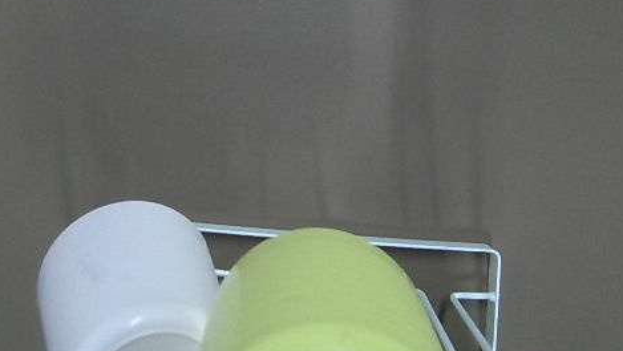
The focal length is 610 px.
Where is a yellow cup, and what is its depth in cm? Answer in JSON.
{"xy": [320, 339], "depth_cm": 13.0}
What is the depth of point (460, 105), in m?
0.350
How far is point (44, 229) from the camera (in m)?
0.357
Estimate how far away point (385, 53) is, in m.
0.351
